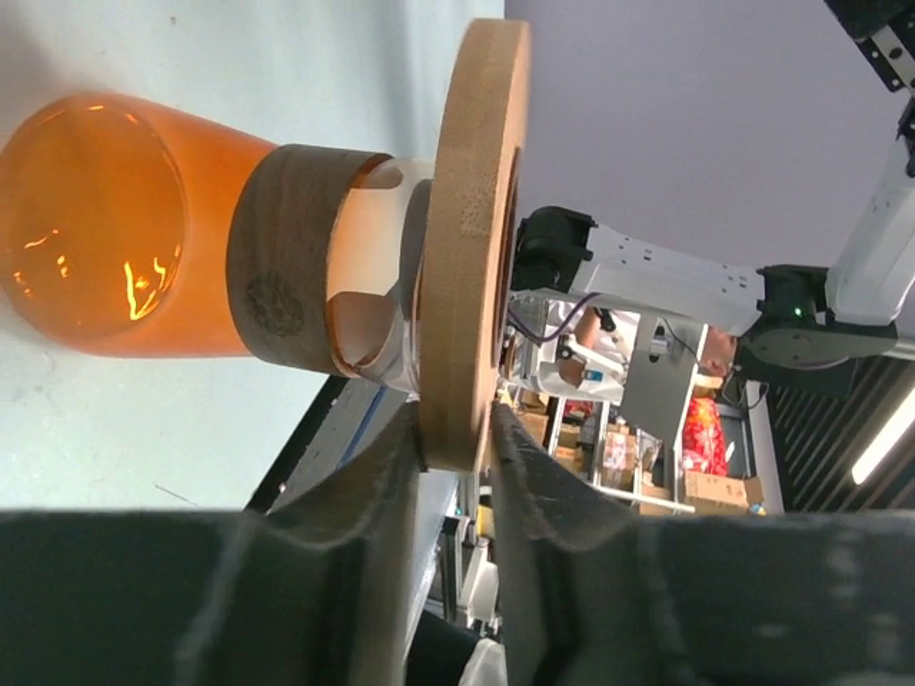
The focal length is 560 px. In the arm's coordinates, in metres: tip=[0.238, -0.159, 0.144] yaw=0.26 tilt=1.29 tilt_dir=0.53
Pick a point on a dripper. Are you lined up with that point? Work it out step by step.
Dripper: at (481, 216)
Going straight down, the gripper lands at: (122, 348)
Error right in the picture ≈ -0.013 m (measured in the arm's xy plane; from this camera angle, the point appears right of the landing spot)
Error up in the picture ≈ 0.061 m
Picture right, in the arm's axes = (cos(yaw), sin(yaw)) = (cos(0.26), sin(0.26)) = (0.966, 0.257)
Picture up, in the arm's axes = (-sin(yaw), cos(yaw)) = (-0.257, 0.966)
Move = error right * picture right + error up * picture up = -0.013 * (0.966, 0.257) + 0.061 * (-0.257, 0.966) = (-0.028, 0.056) m
Goal = tip + move = (0.238, -0.159) + (-0.028, 0.056) = (0.210, -0.103) m
Length of the move = sqrt((-0.028)^2 + 0.056^2) = 0.063 m
Lined up (within 0.02 m)? 0.063 >= 0.02, so no
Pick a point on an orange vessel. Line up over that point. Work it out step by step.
Orange vessel: at (115, 229)
Going straight down, the gripper lands at: (122, 348)
Error right in the picture ≈ 0.007 m
Error up in the picture ≈ 0.038 m
Picture right, in the arm's axes = (cos(yaw), sin(yaw)) = (cos(0.26), sin(0.26)) = (0.966, 0.257)
Picture up, in the arm's axes = (-sin(yaw), cos(yaw)) = (-0.257, 0.966)
Move = error right * picture right + error up * picture up = 0.007 * (0.966, 0.257) + 0.038 * (-0.257, 0.966) = (-0.003, 0.039) m
Goal = tip + move = (0.238, -0.159) + (-0.003, 0.039) = (0.235, -0.120) m
Length of the move = sqrt((-0.003)^2 + 0.039^2) = 0.039 m
Lined up before moving (within 0.02 m)? 0.039 >= 0.02, so no
